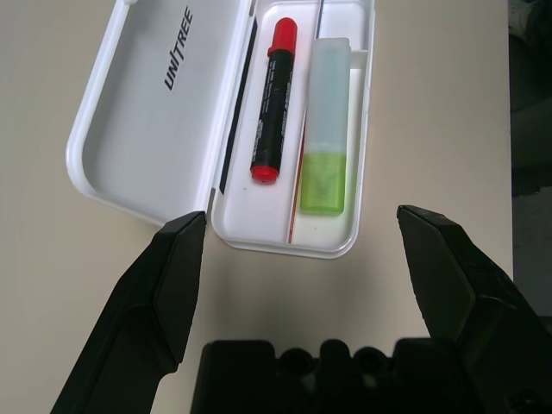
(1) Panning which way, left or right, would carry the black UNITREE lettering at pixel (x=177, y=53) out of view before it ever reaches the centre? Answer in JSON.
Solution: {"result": "right"}
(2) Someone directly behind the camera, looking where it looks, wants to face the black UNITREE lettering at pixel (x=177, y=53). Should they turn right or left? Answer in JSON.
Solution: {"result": "left"}
